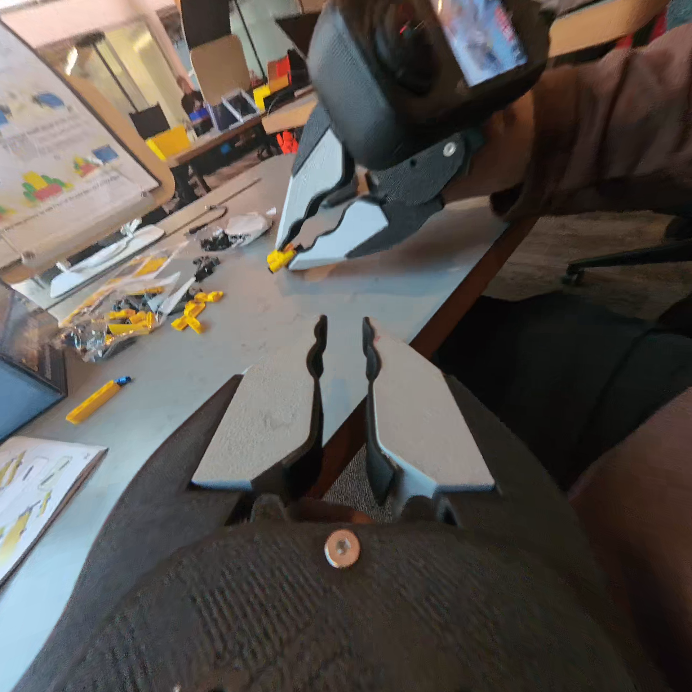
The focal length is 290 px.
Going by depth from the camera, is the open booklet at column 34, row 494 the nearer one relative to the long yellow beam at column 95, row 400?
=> Yes
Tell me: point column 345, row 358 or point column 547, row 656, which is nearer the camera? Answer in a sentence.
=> Of point column 345, row 358 and point column 547, row 656, nearest the camera position is point column 547, row 656.
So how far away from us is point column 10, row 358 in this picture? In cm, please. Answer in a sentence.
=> In camera coordinates, point column 10, row 358 has a depth of 23.3 cm.
